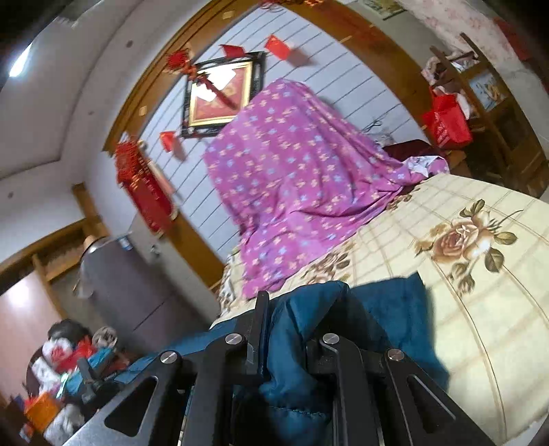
<question>Tell me the distance from the camera to the spot at pixel 401,179.
[A] 62.6cm
[B] 90.0cm</question>
<answer>B</answer>
<question>quick q: the spot at pixel 302,398 under 4cm from the cam?
[A] Yes
[B] No</question>
<answer>B</answer>
<question>distance from camera to the spot at pixel 169,282?
[A] 344.0cm
[B] 199.8cm
[C] 116.0cm
[D] 592.4cm</question>
<answer>B</answer>
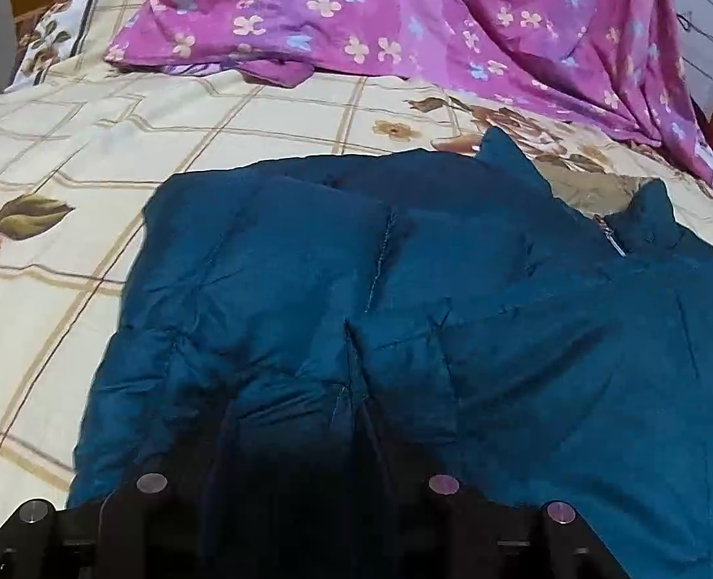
<question>Tell me the distance from the camera to the spot at pixel 405,104.
[A] 22.9cm
[B] 41.0cm
[C] 73.3cm</question>
<answer>B</answer>
<question>quick q: the spot at pixel 309,78 under 23cm from the cam?
[A] Yes
[B] No</question>
<answer>B</answer>
<question>distance from camera to the spot at pixel 487,343?
[A] 12.7cm
[B] 8.1cm
[C] 19.8cm
[D] 30.9cm</question>
<answer>A</answer>
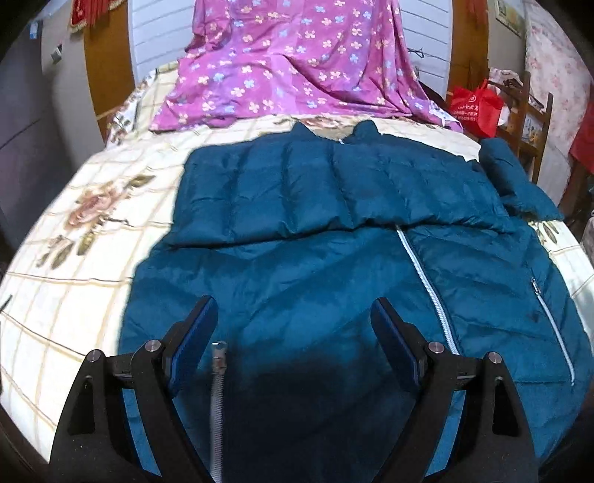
<question>Tell me the distance from the camera to the spot at pixel 317,235.
[A] 21.9cm
[B] 6.0cm
[C] 11.5cm</question>
<answer>A</answer>
<question>quick q: the spot at pixel 460,124 under 50cm from the cam?
[A] Yes
[B] No</question>
<answer>B</answer>
<question>distance from camera to the spot at pixel 408,206?
[A] 40.5cm
[B] 22.3cm</question>
<answer>B</answer>
